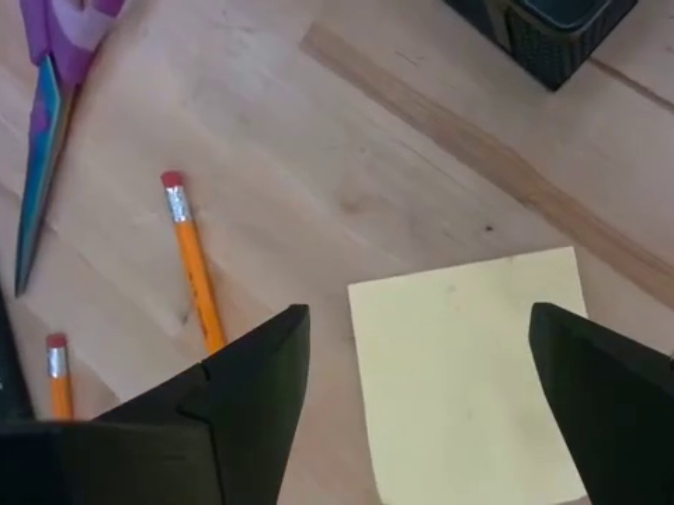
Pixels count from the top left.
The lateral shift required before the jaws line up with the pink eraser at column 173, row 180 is 96 mm left.
